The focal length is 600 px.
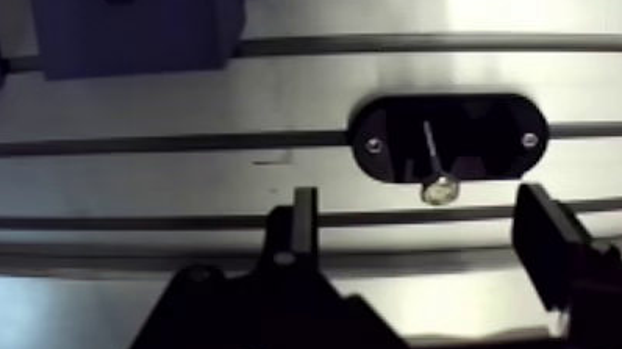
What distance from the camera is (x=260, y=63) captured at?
0.289 metres

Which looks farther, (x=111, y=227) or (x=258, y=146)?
(x=111, y=227)

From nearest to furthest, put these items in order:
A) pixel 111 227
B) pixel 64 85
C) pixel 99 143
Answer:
1. pixel 64 85
2. pixel 99 143
3. pixel 111 227

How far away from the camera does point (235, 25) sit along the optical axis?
240 mm

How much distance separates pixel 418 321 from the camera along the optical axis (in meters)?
0.356

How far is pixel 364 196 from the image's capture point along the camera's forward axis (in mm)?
323

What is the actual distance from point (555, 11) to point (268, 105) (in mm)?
152

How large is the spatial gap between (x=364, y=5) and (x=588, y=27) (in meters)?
0.116

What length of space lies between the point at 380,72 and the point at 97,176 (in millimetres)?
164

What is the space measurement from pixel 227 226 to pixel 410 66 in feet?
0.445

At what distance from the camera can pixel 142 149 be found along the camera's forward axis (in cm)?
31.5

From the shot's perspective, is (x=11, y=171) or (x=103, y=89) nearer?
(x=103, y=89)

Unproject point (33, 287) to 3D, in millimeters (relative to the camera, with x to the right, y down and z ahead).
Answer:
(-174, 72, 345)

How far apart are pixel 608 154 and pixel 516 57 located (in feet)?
0.280

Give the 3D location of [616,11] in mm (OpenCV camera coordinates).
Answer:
(157, -82, 271)

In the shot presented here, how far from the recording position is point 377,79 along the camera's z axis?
0.958 ft

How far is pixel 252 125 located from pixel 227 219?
2.49 inches

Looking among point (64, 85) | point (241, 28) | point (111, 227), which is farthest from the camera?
point (111, 227)

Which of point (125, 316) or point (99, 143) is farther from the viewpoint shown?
point (125, 316)

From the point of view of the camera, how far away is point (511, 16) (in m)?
0.274

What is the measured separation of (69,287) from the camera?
0.342 meters

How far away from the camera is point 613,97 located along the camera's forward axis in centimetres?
29.4

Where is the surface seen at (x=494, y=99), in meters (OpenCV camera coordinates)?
(0.092, -0.037, 0.291)
